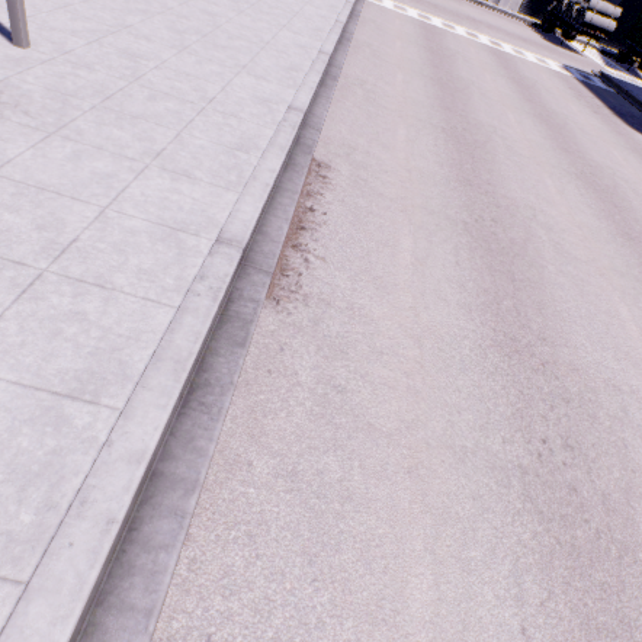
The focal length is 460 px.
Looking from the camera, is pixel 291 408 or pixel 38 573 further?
pixel 291 408

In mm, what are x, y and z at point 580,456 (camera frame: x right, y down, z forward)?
(2743, 1445, 4832)

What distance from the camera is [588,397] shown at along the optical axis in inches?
221

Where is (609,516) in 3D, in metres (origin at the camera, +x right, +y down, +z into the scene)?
(2.77, 1.88, 4.35)

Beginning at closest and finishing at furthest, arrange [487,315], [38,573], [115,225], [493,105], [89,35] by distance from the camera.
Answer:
[38,573], [115,225], [487,315], [89,35], [493,105]

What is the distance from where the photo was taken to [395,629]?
3.12 metres

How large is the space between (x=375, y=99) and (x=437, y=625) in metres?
12.0

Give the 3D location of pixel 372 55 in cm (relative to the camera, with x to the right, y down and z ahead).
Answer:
(170, -871, 1581)

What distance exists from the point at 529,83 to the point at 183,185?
64.6 ft

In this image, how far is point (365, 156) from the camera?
9276 mm

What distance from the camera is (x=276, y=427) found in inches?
160

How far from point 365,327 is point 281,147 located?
3896mm

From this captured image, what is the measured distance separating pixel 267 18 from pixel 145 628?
1587 centimetres

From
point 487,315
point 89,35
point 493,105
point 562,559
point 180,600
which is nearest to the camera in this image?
point 180,600

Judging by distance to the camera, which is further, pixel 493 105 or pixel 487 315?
pixel 493 105

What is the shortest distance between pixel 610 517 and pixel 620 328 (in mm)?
3708

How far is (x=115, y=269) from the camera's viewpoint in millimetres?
4611

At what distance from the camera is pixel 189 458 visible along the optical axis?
11.7 feet

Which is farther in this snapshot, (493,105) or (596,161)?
(493,105)

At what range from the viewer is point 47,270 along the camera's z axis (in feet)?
14.3

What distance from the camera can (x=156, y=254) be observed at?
4.94m

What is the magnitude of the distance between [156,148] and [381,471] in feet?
17.5

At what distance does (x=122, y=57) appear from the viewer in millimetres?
8768
